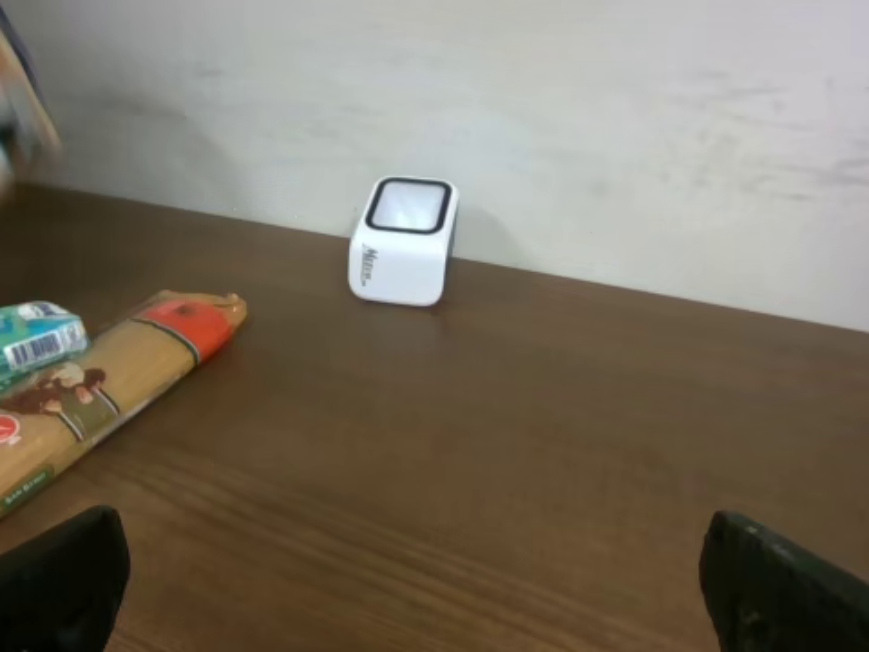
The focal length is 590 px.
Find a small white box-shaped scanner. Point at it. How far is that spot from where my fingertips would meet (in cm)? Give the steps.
Where the fingertips would meet: pixel (409, 539), depth ≈ 9.5 cm
Small white box-shaped scanner: pixel (402, 238), depth ≈ 53.5 cm
Forward = object depth − fingertip depth = 53.5 − 9.5 = 44.0 cm
Right of the fingertips ≈ -0.7 cm
Down from the fingertips ≈ -11.2 cm
Straight-line distance = √(forward² + right² + down²) = √(44.0² + (-0.7)² + (-11.2)²) = 45.4 cm
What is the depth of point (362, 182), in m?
0.67
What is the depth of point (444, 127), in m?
0.61
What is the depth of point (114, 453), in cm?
36.1
